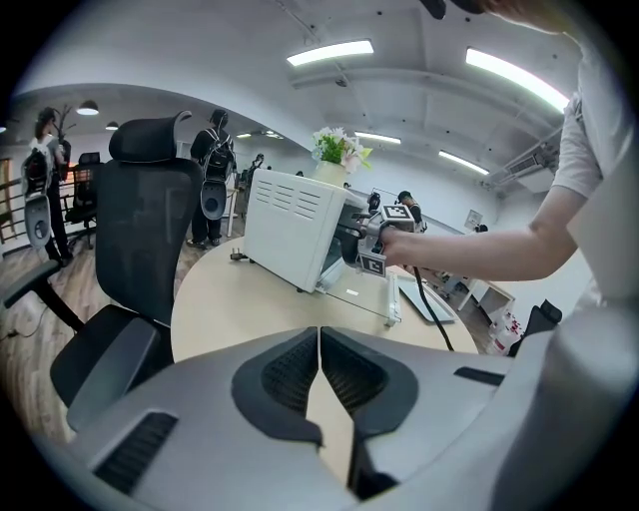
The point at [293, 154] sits 443 cm from the camera.
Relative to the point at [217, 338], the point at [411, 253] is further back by 5 cm.
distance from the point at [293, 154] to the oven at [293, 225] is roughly 531 cm
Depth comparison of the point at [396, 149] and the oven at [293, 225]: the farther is the point at [396, 149].
